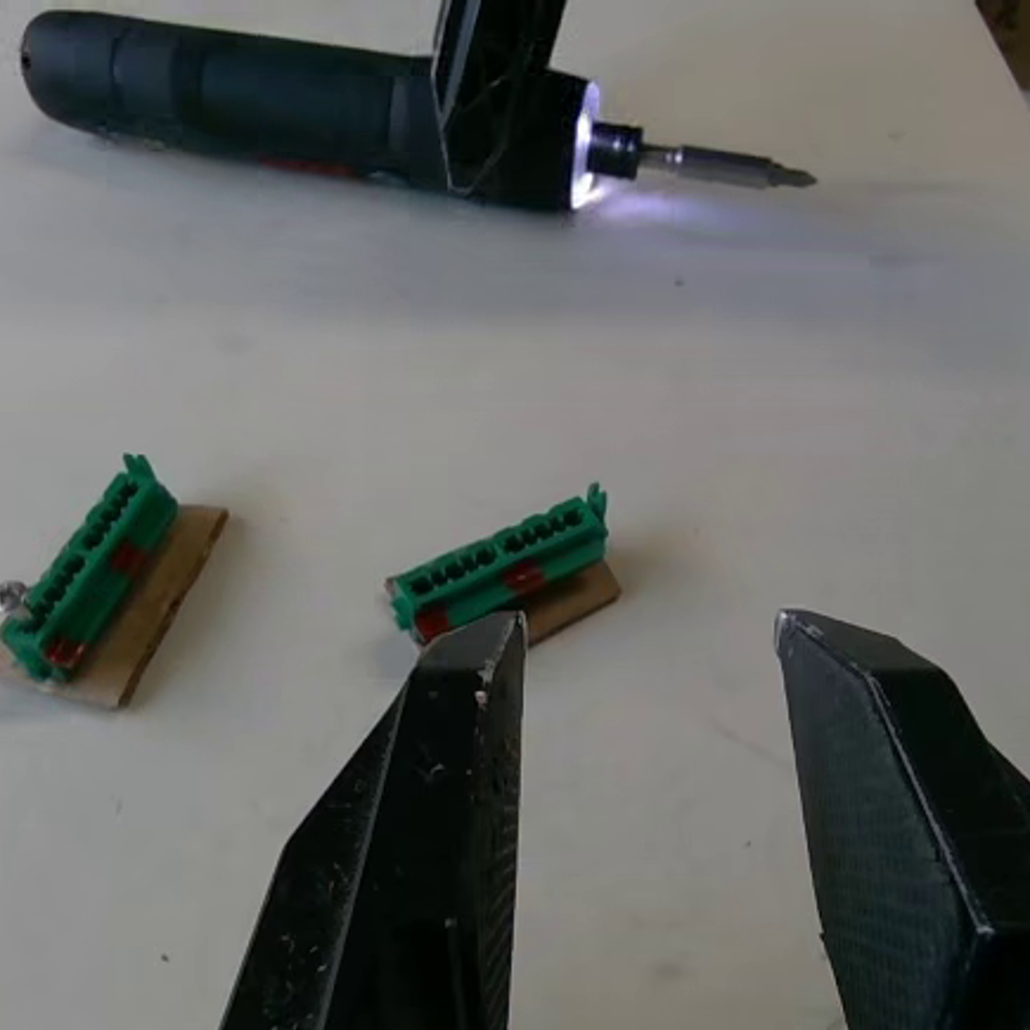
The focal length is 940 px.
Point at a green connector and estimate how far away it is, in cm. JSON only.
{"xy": [91, 578], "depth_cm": 18.2}
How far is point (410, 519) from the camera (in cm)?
21.5
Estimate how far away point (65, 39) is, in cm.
26.5
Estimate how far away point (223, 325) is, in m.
0.25
